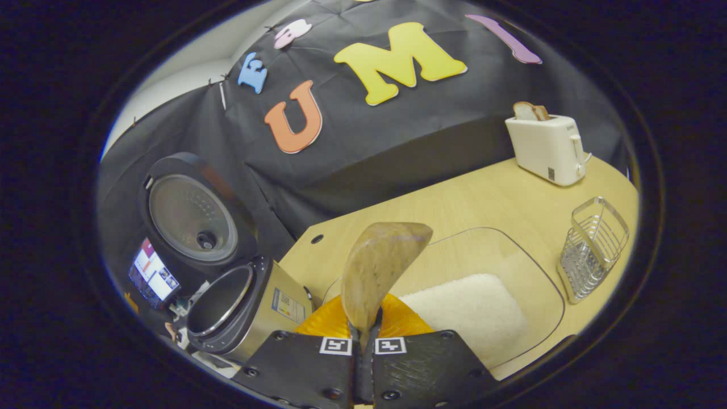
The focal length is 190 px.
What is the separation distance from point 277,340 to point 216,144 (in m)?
1.137

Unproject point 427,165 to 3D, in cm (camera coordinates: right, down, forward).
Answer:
(22.3, -21.4, 57.1)

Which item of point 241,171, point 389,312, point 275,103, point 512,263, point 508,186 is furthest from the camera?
point 241,171

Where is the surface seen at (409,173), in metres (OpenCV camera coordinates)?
(0.168, -0.189, 0.615)

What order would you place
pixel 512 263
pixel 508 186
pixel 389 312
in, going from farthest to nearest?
pixel 508 186 > pixel 512 263 > pixel 389 312

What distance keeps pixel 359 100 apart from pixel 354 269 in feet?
2.125

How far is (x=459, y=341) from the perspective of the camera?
2.38 inches

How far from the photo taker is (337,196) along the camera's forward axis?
0.798 metres

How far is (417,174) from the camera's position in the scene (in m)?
0.608

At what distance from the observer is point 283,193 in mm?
909

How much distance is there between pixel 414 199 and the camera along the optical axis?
1.861 ft

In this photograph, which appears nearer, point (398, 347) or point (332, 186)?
point (398, 347)

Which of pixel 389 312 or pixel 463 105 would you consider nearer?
pixel 389 312

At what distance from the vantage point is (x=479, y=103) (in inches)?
14.01

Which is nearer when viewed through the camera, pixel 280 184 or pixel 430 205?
pixel 430 205

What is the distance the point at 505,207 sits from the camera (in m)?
0.315

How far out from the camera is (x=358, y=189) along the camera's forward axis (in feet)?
2.416

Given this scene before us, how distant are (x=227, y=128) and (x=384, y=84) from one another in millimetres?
902

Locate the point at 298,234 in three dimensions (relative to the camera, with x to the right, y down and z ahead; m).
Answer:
(-0.374, 0.087, 1.064)

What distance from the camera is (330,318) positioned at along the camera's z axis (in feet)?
0.325

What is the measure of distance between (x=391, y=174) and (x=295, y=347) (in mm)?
650

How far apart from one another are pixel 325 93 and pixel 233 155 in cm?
63.8

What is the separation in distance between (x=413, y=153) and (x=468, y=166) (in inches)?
7.62
